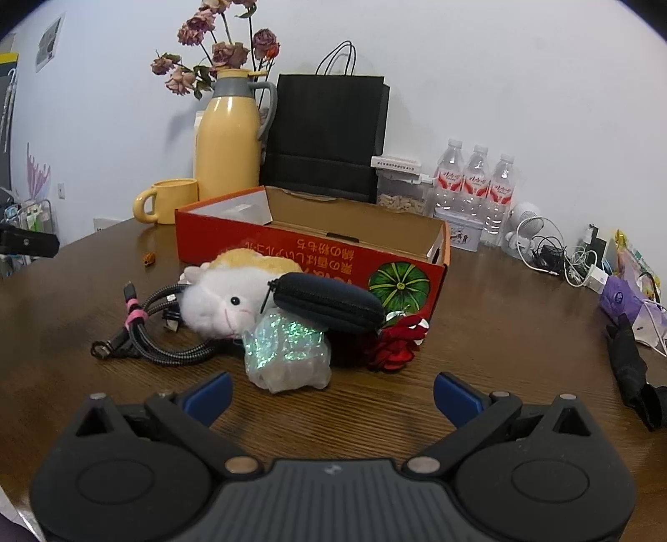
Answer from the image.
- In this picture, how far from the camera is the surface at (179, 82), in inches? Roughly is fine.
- Seen from the camera, the surface at (179, 82) lies at a depth of 20 in.
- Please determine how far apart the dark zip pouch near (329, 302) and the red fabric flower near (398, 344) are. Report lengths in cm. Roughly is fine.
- From the dark zip pouch near (329, 302) to the red fabric flower near (398, 344) it is 7 cm.
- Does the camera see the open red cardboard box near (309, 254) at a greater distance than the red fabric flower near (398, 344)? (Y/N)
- Y
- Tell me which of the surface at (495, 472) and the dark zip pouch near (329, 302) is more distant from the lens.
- Of the surface at (495, 472) and the dark zip pouch near (329, 302), the one sitting further away is the dark zip pouch near (329, 302).
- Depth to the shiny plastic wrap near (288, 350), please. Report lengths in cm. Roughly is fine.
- From the lens, the shiny plastic wrap near (288, 350) is about 19 cm away.
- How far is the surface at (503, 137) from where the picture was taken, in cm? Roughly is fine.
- From the viewpoint of this photo, the surface at (503, 137) is 57 cm away.
